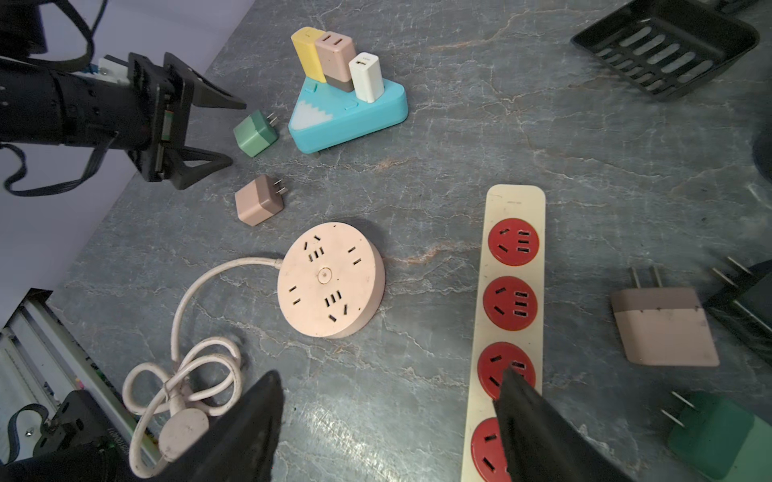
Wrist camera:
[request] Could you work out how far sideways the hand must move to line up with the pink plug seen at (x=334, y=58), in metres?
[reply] 0.057 metres left
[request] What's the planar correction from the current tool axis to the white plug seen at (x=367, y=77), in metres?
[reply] 0.022 metres left, then 0.099 metres up
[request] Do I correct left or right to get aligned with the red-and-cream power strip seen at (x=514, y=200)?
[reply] right
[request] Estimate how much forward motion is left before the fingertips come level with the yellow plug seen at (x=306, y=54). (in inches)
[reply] 11.5 inches
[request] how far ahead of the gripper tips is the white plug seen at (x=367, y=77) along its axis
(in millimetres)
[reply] 246 millimetres
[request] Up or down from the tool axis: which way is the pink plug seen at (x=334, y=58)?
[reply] up
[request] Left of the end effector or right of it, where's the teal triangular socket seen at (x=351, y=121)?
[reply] left
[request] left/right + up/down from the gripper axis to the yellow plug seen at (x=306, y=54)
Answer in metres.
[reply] 0.092 metres left, then 0.122 metres up
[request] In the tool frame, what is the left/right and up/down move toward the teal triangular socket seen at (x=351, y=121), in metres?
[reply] 0.041 metres left, then 0.061 metres up
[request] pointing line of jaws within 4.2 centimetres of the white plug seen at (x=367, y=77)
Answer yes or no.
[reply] no
